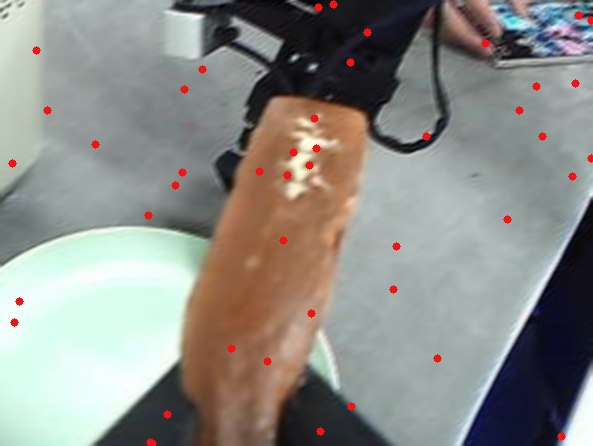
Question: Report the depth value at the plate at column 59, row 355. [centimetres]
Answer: 48.8 cm.

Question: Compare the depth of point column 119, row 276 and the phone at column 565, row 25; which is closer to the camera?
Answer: Point column 119, row 276.

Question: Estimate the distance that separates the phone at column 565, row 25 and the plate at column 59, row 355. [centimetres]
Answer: 54.9 cm.

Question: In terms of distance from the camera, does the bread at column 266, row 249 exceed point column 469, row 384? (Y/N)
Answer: N.

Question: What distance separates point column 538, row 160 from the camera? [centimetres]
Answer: 69.5 cm.

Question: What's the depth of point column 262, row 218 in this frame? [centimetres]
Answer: 11.6 cm.

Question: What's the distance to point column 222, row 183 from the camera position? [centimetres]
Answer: 60.8 cm.

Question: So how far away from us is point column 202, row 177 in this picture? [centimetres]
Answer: 61.6 cm.

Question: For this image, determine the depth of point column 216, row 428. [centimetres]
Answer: 10.8 cm.

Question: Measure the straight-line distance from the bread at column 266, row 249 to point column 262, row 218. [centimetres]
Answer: 0.4 cm.

